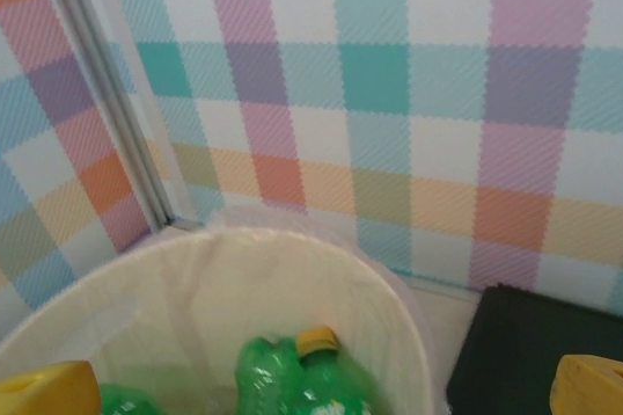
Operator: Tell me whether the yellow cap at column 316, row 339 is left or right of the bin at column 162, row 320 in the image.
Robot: right
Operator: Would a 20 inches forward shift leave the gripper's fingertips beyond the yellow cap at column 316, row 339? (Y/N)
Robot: Y
